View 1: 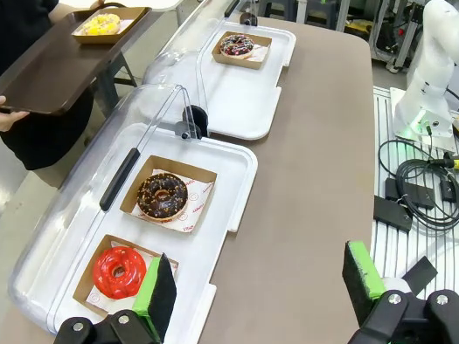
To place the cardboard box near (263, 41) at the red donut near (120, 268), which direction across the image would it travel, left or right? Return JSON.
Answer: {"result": "left"}
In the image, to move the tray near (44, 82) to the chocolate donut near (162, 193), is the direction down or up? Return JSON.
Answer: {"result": "down"}
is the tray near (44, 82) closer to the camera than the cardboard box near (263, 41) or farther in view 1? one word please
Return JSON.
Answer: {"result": "closer"}
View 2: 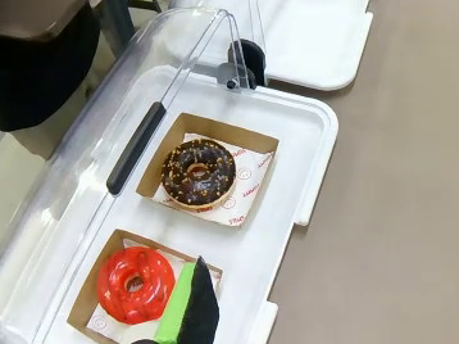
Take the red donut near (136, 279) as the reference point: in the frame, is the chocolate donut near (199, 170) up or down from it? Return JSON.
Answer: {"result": "up"}
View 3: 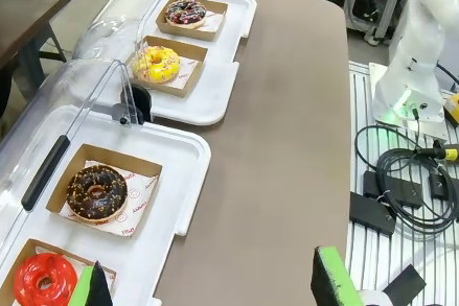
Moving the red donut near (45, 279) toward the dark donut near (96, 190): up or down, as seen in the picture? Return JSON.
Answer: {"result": "up"}
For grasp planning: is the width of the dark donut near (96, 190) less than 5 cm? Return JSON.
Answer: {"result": false}
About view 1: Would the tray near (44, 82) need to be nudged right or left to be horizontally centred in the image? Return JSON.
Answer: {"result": "right"}
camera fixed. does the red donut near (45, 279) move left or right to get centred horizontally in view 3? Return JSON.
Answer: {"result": "right"}
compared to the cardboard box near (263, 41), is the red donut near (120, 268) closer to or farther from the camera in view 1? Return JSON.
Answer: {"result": "closer"}
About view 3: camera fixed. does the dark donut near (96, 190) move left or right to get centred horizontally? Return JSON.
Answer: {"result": "right"}
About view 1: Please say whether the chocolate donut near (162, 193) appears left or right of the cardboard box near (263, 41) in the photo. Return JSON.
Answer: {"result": "left"}
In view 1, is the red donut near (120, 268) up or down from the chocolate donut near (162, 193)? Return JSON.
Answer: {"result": "down"}
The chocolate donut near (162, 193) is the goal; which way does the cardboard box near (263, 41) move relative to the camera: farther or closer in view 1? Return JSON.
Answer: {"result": "closer"}
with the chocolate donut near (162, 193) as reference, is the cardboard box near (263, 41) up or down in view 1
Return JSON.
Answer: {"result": "up"}
